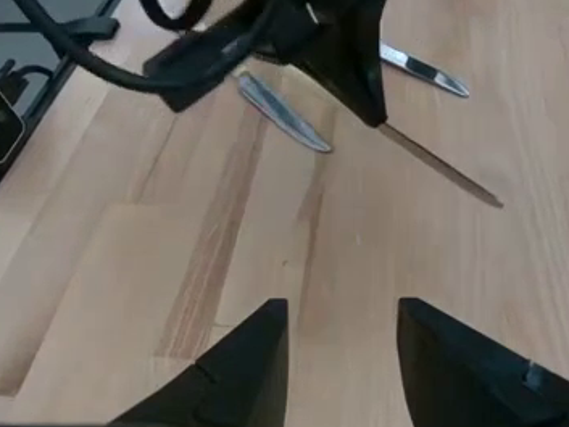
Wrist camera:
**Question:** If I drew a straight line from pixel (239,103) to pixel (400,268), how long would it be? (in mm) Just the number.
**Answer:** 179

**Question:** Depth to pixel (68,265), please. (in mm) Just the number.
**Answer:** 310

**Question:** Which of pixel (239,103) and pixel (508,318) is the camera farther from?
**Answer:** pixel (239,103)

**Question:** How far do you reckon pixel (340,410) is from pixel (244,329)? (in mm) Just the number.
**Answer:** 168

